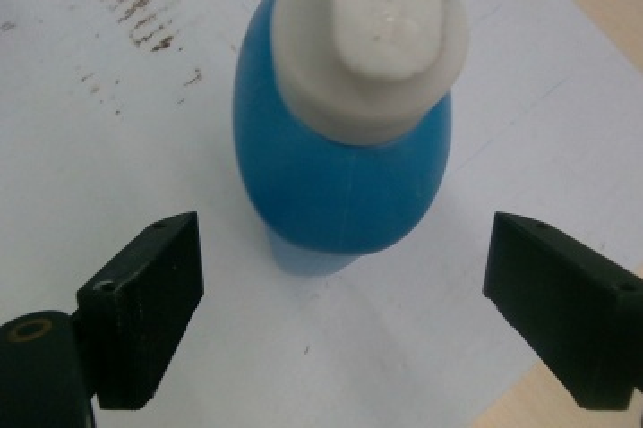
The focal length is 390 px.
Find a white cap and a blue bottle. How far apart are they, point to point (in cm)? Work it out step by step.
White cap: at (369, 52), depth: about 5.1 cm
Blue bottle: at (348, 65), depth: about 5.2 cm
Offset in the image plane: about 0.3 cm
Depth offset = 5.2 - 5.1 = 0.1 cm
Straight-line distance = sqrt(offset in the image plane^2 + depth offset^2) = sqrt(0.3^2 + 0.1^2) = 0.3 cm
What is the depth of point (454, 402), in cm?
23.1
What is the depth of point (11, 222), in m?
0.23
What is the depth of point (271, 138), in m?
0.08
